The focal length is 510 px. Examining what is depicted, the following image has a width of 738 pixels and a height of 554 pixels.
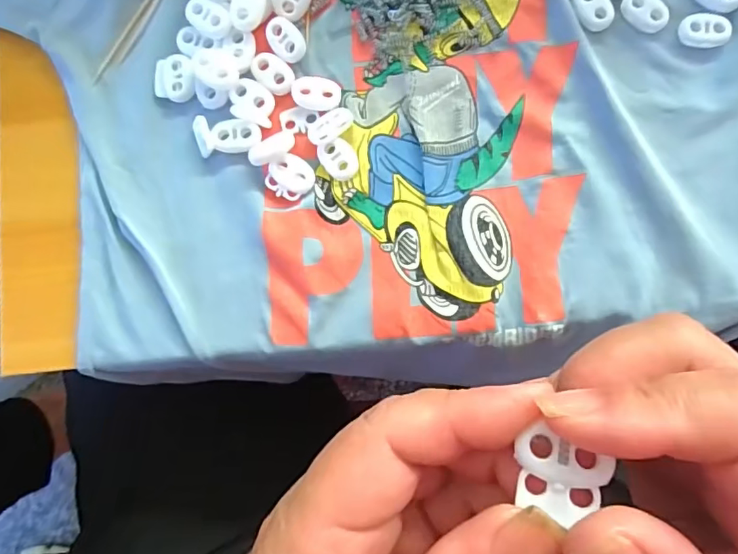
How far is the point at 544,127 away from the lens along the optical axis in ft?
0.733

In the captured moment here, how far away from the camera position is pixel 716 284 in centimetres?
21.3

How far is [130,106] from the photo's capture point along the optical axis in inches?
9.74

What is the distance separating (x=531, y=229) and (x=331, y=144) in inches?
3.87

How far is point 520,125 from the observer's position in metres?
0.226

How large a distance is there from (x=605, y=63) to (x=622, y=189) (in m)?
0.059

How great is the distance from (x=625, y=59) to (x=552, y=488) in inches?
7.76

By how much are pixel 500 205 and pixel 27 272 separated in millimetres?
229

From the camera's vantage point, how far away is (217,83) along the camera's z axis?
0.760ft

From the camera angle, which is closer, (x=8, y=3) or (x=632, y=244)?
(x=632, y=244)

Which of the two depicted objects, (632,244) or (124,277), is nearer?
(632,244)

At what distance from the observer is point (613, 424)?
10.8 cm

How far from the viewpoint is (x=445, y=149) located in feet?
0.757

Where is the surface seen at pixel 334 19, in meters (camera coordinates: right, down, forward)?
(-0.016, -0.124, 0.238)

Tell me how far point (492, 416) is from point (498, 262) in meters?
0.116

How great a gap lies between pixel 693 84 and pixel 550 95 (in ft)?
0.214

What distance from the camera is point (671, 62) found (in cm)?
22.1

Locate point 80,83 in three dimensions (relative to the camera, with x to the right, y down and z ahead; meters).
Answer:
(-0.137, -0.093, 0.248)

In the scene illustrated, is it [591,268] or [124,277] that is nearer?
[591,268]

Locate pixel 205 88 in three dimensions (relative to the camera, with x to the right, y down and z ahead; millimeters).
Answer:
(-75, -88, 237)

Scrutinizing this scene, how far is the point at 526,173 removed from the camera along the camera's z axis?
0.227 metres
